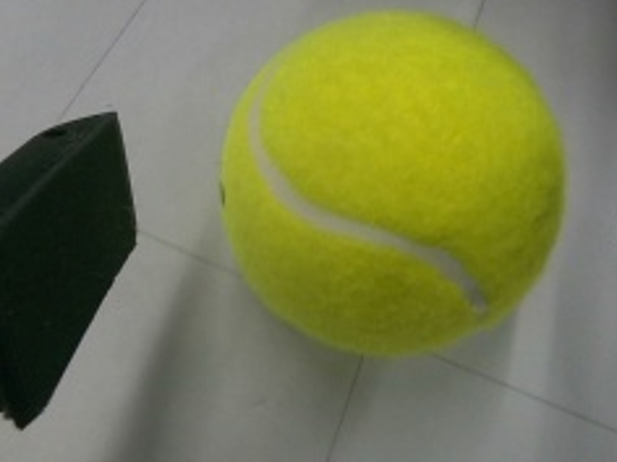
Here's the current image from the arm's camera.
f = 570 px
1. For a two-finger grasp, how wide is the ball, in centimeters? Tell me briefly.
Just about 5.9 centimeters.
